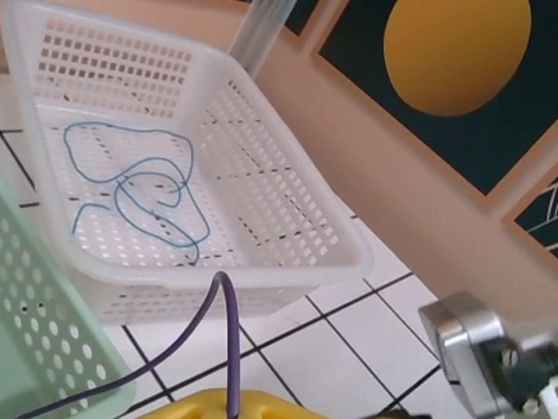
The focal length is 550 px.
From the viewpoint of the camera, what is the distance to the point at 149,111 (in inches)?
24.79

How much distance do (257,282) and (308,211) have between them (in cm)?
15.3

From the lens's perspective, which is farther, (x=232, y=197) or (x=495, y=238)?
(x=495, y=238)

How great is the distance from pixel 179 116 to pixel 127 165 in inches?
4.59

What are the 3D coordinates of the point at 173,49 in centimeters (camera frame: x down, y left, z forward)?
(-17.6, 11.7, 60.2)

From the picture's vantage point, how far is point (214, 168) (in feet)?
2.007

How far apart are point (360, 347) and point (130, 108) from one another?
35.7 centimetres

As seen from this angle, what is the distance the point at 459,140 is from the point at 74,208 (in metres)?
0.467

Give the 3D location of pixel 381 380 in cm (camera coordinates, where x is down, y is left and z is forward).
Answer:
(15.7, -9.3, 51.7)

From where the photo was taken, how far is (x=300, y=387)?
18.07 inches

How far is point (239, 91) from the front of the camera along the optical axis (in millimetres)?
610

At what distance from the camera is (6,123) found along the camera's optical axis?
0.517 meters

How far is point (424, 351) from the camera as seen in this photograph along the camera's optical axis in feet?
1.917

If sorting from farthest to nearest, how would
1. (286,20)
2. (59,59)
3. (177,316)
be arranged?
1. (286,20)
2. (59,59)
3. (177,316)

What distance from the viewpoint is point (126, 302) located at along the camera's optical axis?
36.4 cm

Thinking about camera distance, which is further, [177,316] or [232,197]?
[232,197]

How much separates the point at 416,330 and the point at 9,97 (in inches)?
19.51

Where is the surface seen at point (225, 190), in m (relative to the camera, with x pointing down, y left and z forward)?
(-0.020, 0.059, 0.592)

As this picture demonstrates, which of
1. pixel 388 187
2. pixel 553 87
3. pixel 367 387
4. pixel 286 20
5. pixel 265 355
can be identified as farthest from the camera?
pixel 286 20

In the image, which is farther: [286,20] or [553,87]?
[286,20]

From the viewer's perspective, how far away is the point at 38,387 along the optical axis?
1.104ft

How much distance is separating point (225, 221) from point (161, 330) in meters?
0.168

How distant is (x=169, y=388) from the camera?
39.3 cm
